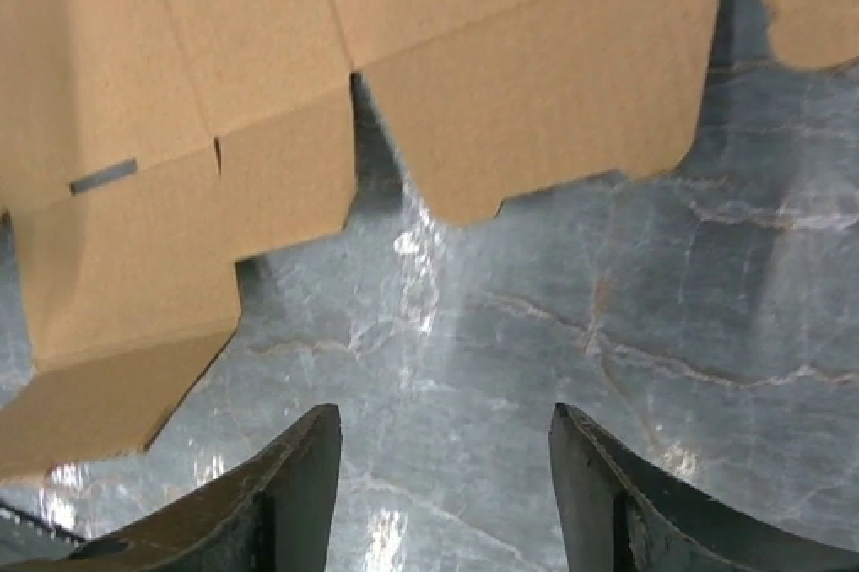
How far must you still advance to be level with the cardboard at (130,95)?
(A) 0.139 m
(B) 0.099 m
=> (B) 0.099 m
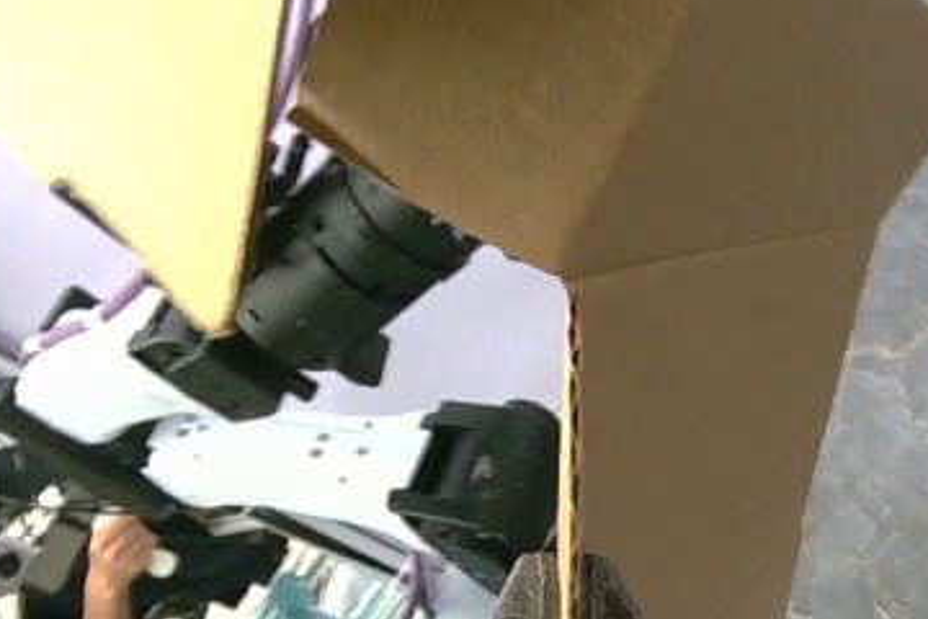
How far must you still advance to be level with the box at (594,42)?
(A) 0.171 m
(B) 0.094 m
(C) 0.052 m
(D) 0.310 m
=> (C) 0.052 m
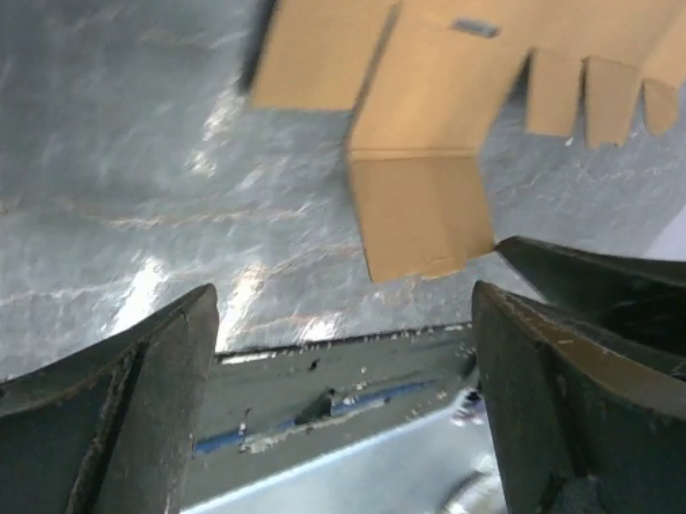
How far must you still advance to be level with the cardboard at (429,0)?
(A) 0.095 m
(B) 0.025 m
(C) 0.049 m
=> (A) 0.095 m
